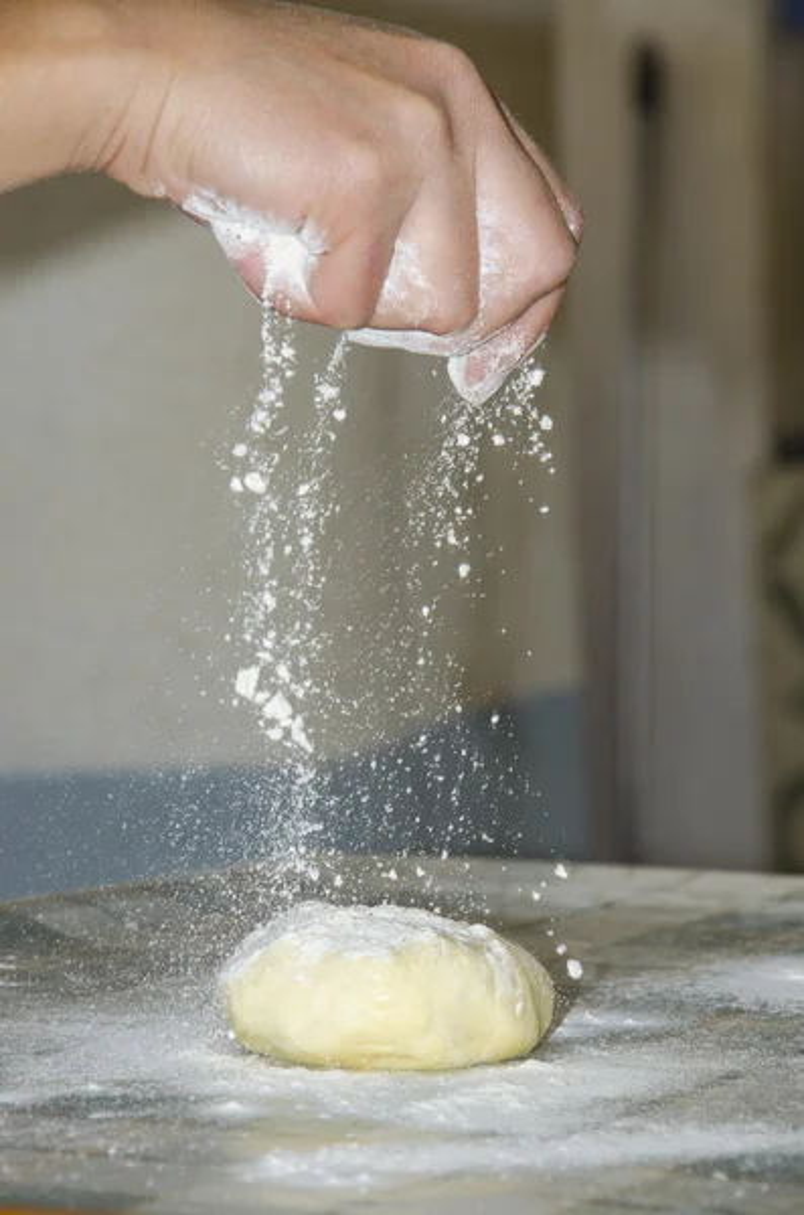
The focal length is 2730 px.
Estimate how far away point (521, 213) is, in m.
0.687
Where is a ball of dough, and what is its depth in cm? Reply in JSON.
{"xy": [383, 989], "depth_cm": 71.9}
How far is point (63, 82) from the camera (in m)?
0.654
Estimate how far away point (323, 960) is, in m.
0.732
